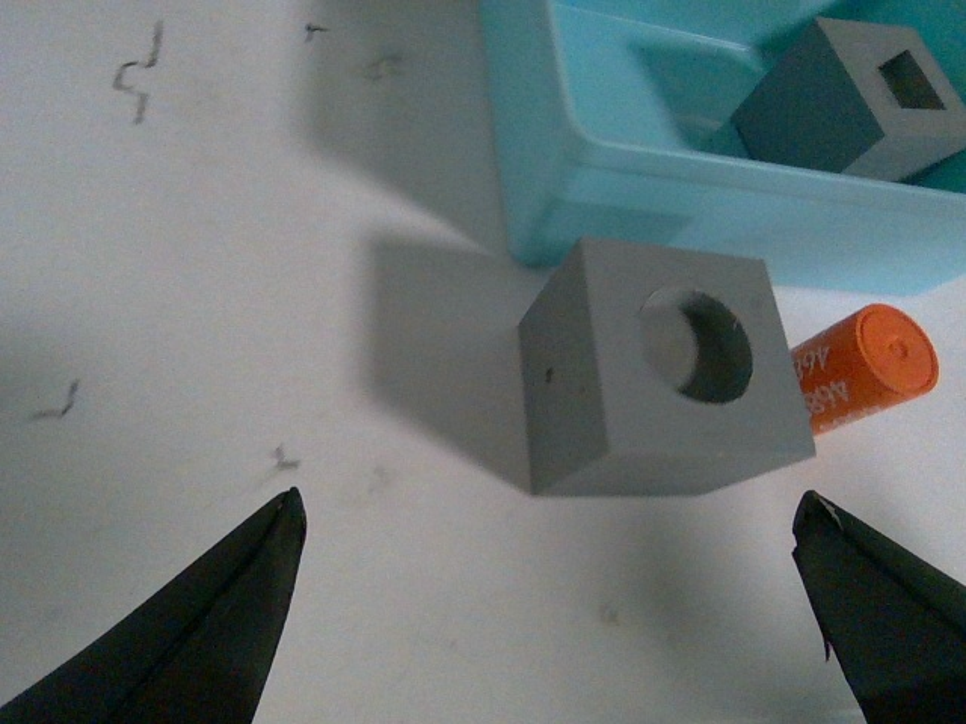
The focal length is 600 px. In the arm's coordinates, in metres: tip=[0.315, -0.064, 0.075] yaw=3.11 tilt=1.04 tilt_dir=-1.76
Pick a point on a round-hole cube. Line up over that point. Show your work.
Round-hole cube: at (658, 368)
Where the gripper would land: (384, 609)
Offset right in the image ≈ 0.084 m
Offset up in the image ≈ 0.082 m
Image right, in the arm's axes = (cos(yaw), sin(yaw)) = (cos(3.11), sin(3.11)) = (-1.000, 0.032)
Image up, in the arm's axes = (-sin(yaw), cos(yaw)) = (-0.032, -1.000)
Move = offset right × image right + offset up × image up = 0.084 × (-1.000, 0.032) + 0.082 × (-0.032, -1.000) = (-0.087, -0.079) m
Goal = tip + move = (0.315, -0.064) + (-0.087, -0.079) = (0.228, -0.143) m
Distance to move = √((-0.087)² + (-0.079)²) = 0.118 m
Already lined up (within 0.02 m)? 0.118 ≥ 0.02, so no
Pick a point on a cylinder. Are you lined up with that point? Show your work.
Cylinder: at (862, 367)
Where the gripper would land: (384, 609)
Offset right in the image ≈ 0.190 m
Offset up in the image ≈ 0.100 m
Image right, in the arm's axes = (cos(yaw), sin(yaw)) = (cos(3.11), sin(3.11)) = (-1.000, 0.032)
Image up, in the arm's axes = (-sin(yaw), cos(yaw)) = (-0.032, -1.000)
Move = offset right × image right + offset up × image up = 0.190 × (-1.000, 0.032) + 0.100 × (-0.032, -1.000) = (-0.193, -0.094) m
Goal = tip + move = (0.315, -0.064) + (-0.193, -0.094) = (0.122, -0.158) m
Distance to move = √((-0.193)² + (-0.094)²) = 0.215 m
Lined up (within 0.02 m)? 0.215 ≥ 0.02, so no
